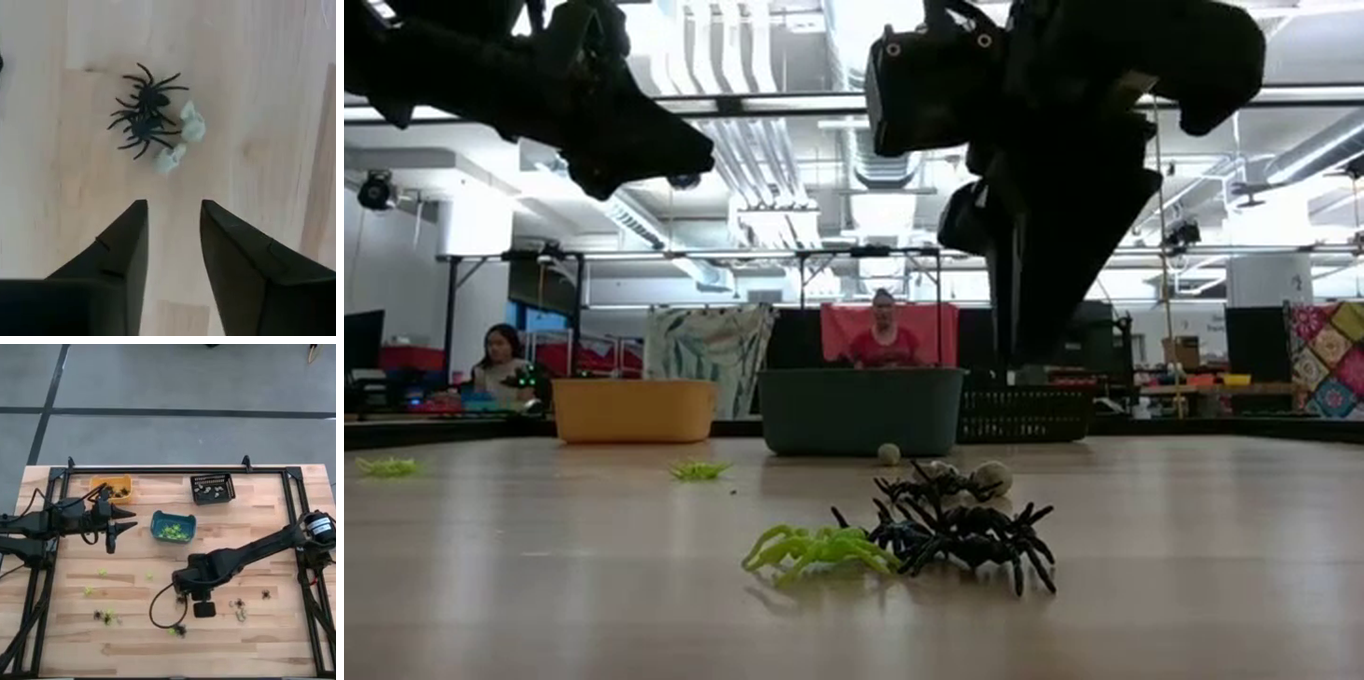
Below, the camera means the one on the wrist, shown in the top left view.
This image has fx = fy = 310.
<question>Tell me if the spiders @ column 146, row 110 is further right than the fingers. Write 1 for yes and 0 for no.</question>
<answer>0</answer>
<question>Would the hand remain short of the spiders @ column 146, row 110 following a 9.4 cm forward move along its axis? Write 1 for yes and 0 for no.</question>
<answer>0</answer>
